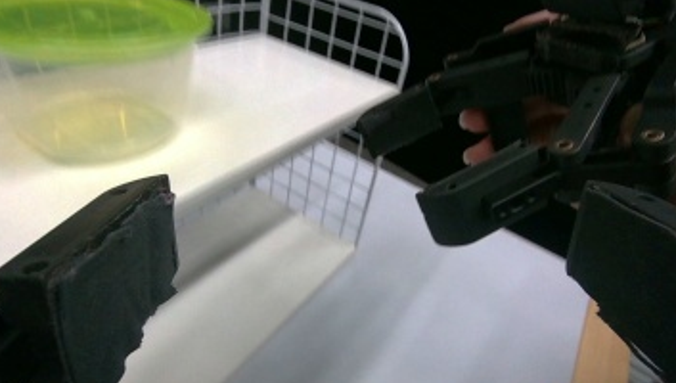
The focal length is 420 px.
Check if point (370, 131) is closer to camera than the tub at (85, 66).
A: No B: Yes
A
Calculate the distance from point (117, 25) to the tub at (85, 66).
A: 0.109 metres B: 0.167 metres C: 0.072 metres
C
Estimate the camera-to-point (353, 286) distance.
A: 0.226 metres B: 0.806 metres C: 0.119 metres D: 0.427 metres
D
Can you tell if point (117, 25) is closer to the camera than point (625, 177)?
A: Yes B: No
B
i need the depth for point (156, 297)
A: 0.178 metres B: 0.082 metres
B
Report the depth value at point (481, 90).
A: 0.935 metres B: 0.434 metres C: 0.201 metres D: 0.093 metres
C
